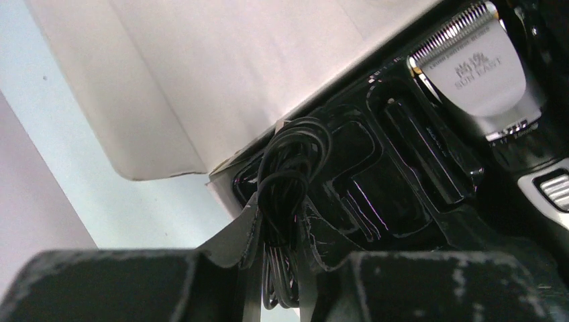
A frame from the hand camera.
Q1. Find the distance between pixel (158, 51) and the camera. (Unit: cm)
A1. 20.1 cm.

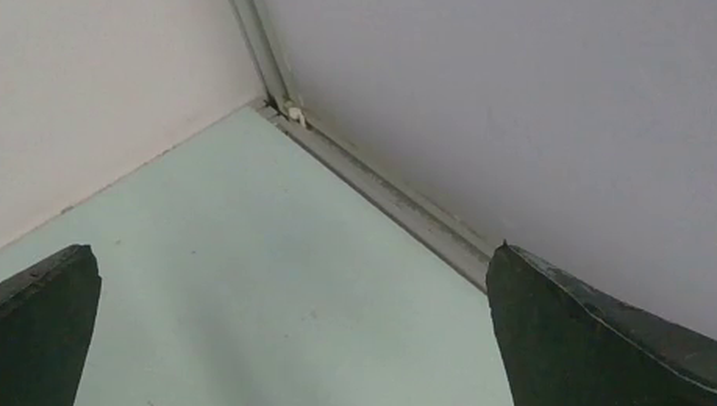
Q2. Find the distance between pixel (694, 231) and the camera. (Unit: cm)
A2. 38.2 cm.

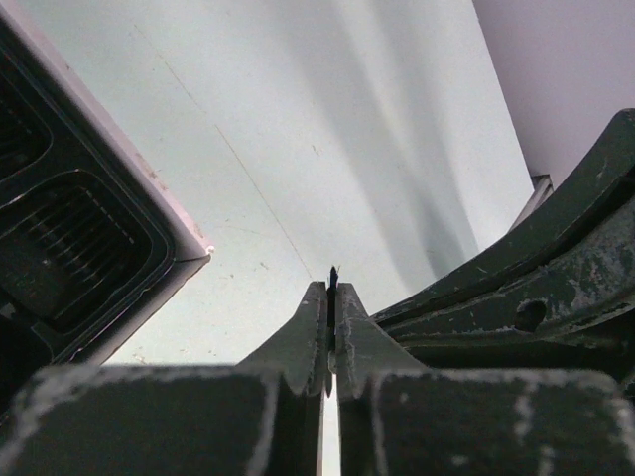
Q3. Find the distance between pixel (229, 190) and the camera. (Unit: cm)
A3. 29.0 cm.

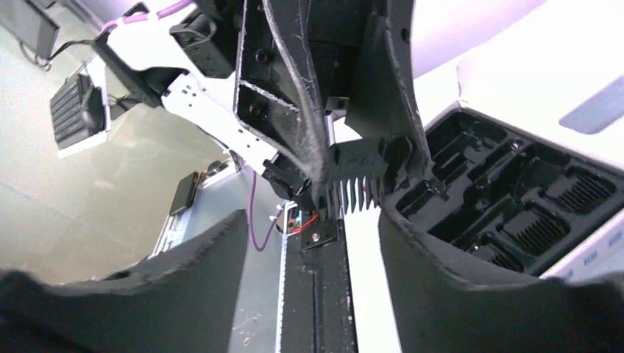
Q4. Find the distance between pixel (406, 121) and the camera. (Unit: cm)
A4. 16.1 cm.

